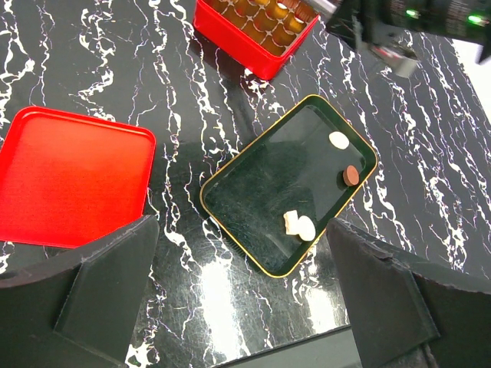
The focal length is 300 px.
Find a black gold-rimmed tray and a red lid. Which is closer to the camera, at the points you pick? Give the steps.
Black gold-rimmed tray: pixel (288, 170), depth ≈ 51.0 cm
Red lid: pixel (75, 170), depth ≈ 41.0 cm
Comparison: 41.0 < 51.0
Closer: red lid
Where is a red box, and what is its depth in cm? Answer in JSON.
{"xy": [265, 64], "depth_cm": 52.5}
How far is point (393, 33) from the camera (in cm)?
33.3
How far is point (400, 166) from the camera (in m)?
0.60
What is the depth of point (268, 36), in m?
0.53
